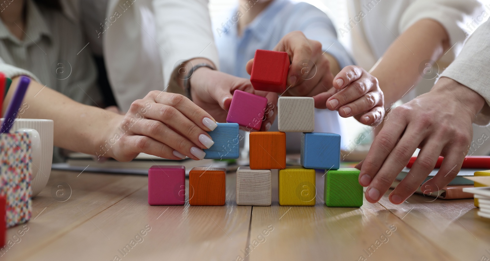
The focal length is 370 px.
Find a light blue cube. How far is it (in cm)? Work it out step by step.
Position in the image: (320, 150)
Endpoints: (301, 145), (339, 157)
Apparent size = √((339 − 301)² + (157 − 145)²) = 40 px
True size ≈ 4.0 cm
Depth = focal length × true size / apparent size = 370 × 4.0 / 40 = 37.0 cm
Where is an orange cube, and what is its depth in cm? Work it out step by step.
Position in the image: (207, 186)
Endpoints: (197, 205), (217, 167)
Apparent size = √((217 − 197)² + (205 − 167)²) = 43 px
True size ≈ 4.3 cm
Depth = focal length × true size / apparent size = 370 × 4.3 / 43 = 37.0 cm
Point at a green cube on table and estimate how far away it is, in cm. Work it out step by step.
Position in the image: (343, 188)
Endpoints: (336, 169), (349, 206)
Apparent size = √((349 − 336)² + (206 − 169)²) = 39 px
True size ≈ 3.9 cm
Depth = focal length × true size / apparent size = 370 × 3.9 / 39 = 37.0 cm
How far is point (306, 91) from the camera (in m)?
0.486
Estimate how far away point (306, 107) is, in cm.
36.5
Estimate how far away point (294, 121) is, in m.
0.366
